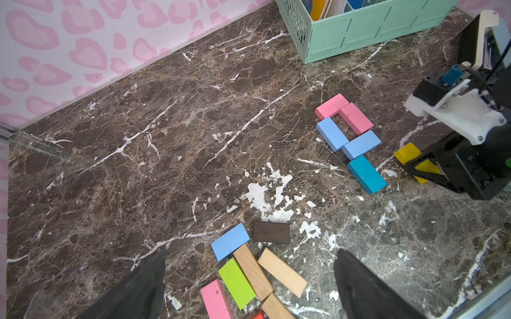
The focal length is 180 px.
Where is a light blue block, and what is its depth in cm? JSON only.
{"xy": [330, 132], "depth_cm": 34.4}
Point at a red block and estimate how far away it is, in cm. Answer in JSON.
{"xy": [350, 113], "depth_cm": 35.3}
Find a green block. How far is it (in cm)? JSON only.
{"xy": [238, 286], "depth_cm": 27.0}
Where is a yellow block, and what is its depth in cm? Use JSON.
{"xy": [408, 152], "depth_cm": 30.8}
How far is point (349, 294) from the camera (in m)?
0.09
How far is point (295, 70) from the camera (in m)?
0.42
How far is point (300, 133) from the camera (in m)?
0.37
